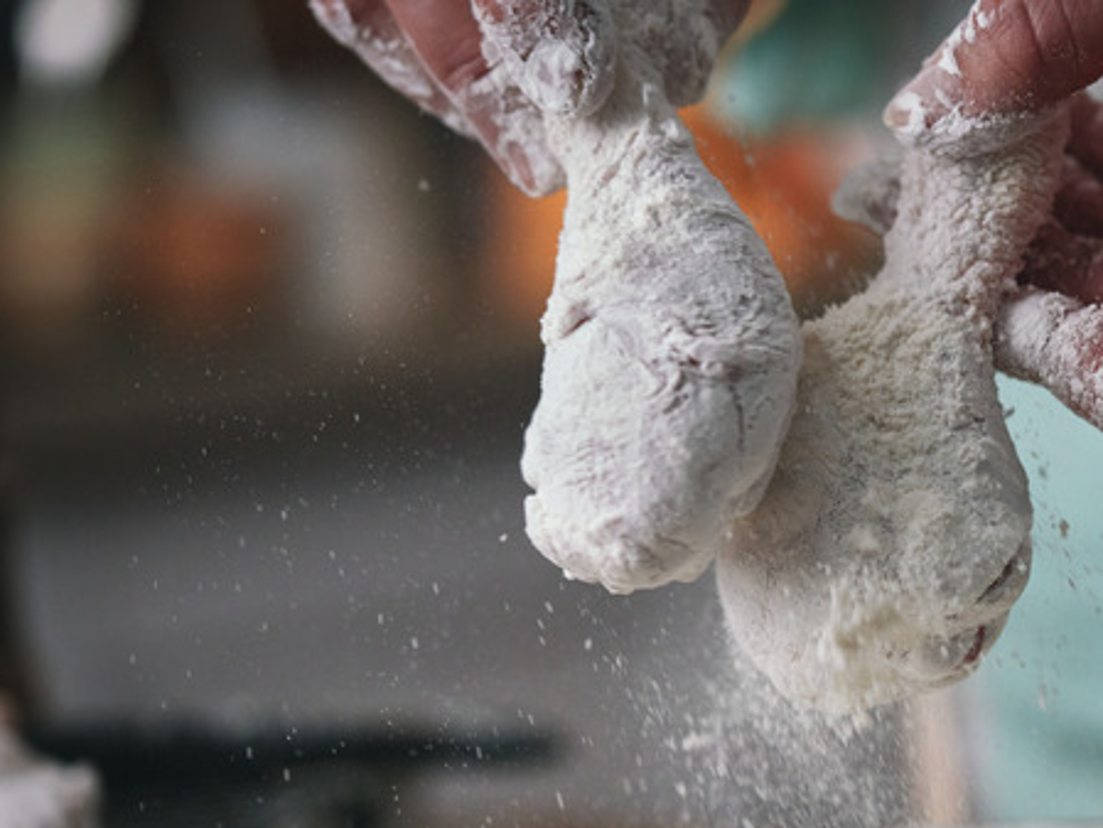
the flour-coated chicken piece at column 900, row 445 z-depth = 18.6 inches
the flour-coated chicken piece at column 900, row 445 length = 4.5 inches
